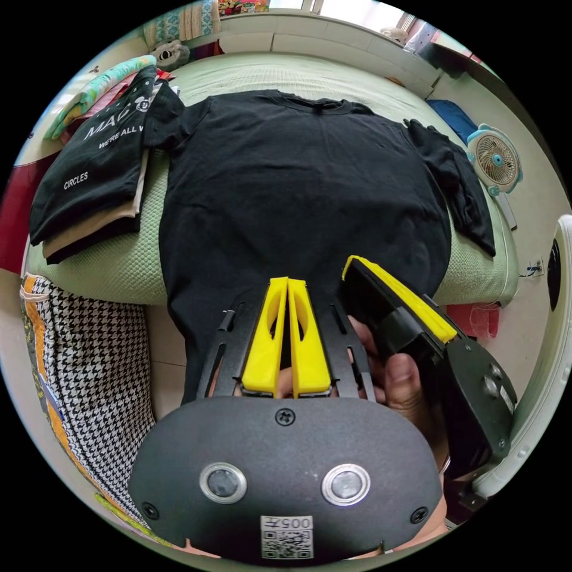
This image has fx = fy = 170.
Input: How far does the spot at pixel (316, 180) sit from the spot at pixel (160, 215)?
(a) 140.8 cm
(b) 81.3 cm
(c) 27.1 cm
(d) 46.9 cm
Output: c
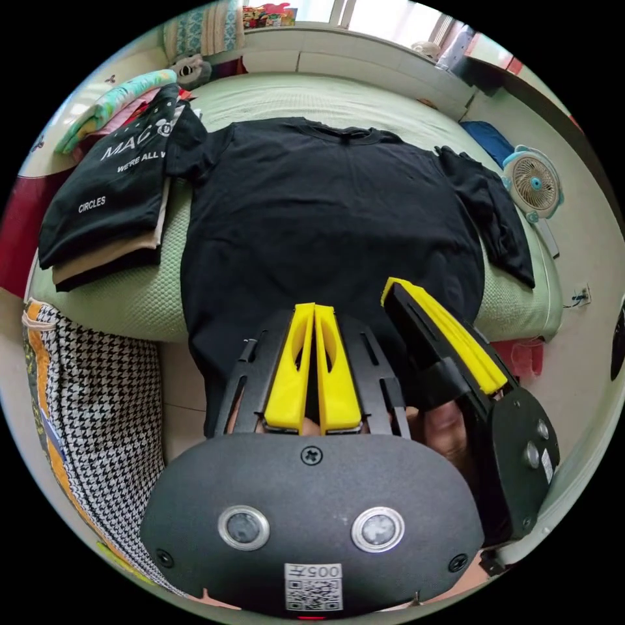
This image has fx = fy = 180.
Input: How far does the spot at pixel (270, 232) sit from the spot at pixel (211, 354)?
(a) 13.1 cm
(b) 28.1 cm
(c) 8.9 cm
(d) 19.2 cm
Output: d
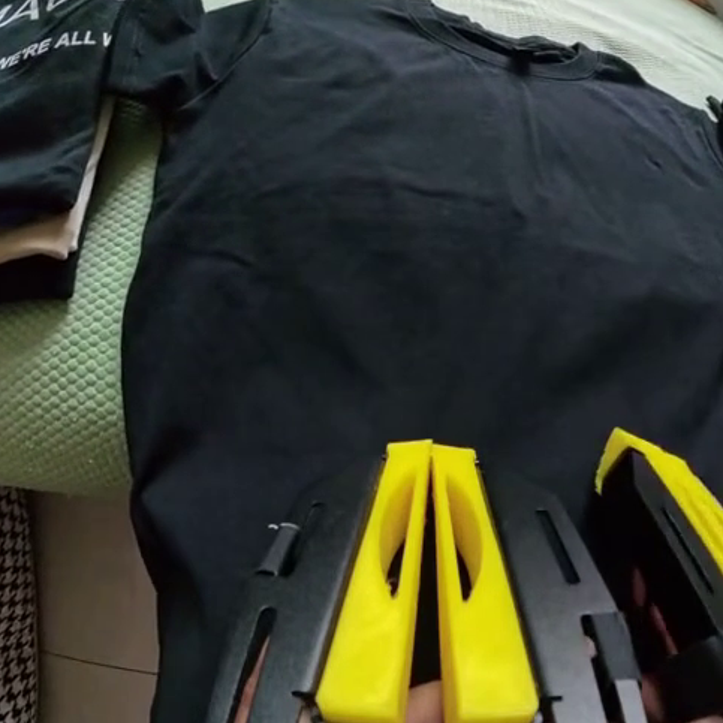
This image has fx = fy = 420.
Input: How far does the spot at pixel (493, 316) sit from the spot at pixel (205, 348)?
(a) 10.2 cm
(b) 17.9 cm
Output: b
